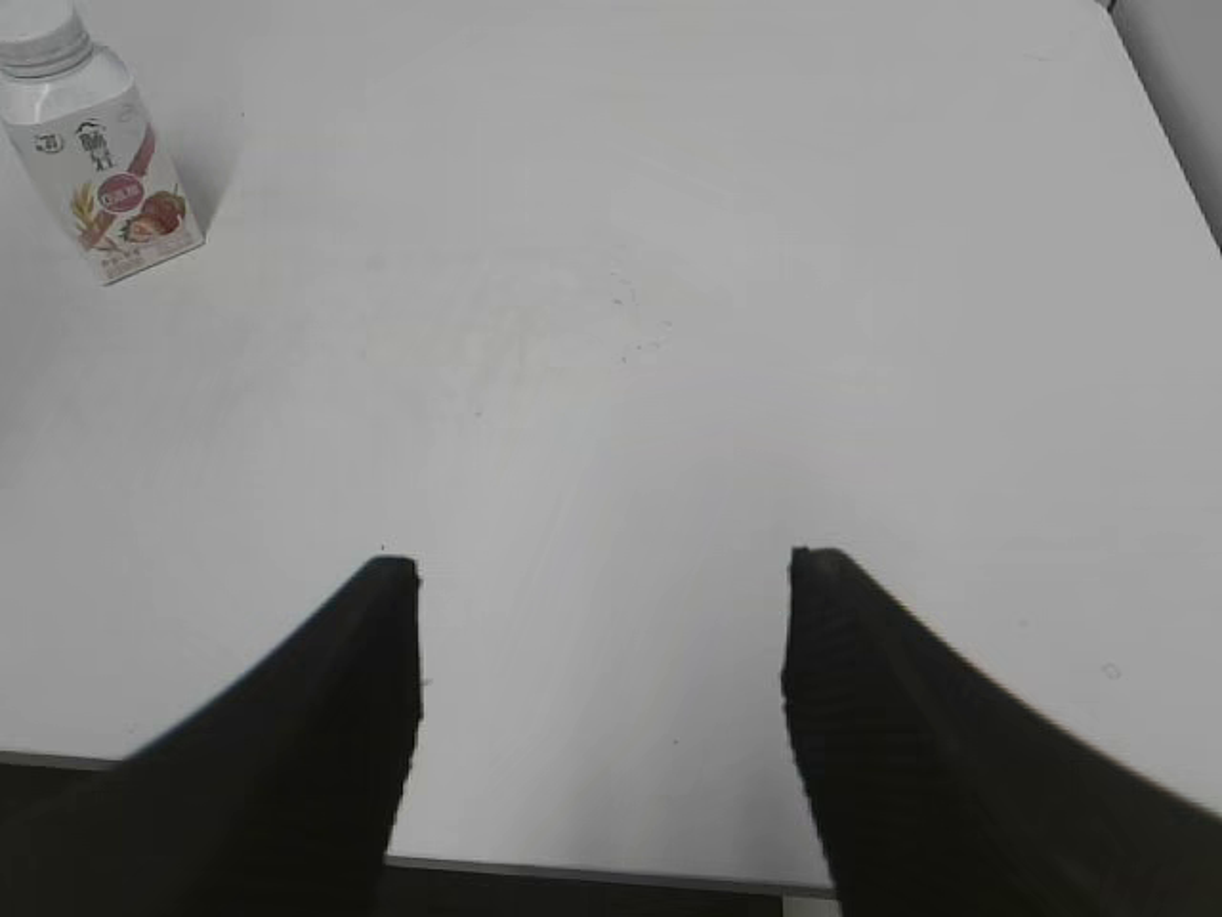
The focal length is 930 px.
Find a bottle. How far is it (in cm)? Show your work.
Pixel: (98, 169)
Endpoints: (22, 160), (143, 103)
Size in the image = sqrt((143 - 22)^2 + (160 - 103)^2) = 134 px
Actual size ≈ 5.4 cm
Distance = focal length * actual size / size in the image = 930 * 5.4 / 134 = 37.5 cm
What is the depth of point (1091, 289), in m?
0.485
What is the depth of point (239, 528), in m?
0.393
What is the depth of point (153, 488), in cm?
40.4
